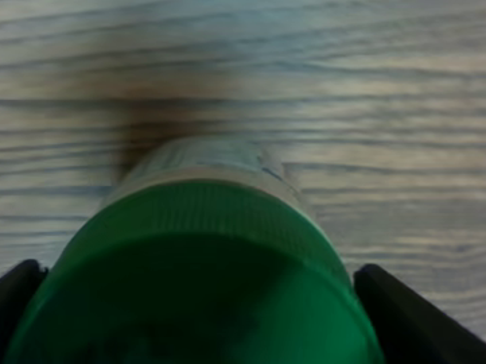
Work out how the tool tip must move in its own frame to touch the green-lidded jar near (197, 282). 0.002 m to the left; 0.024 m up; 0.024 m back
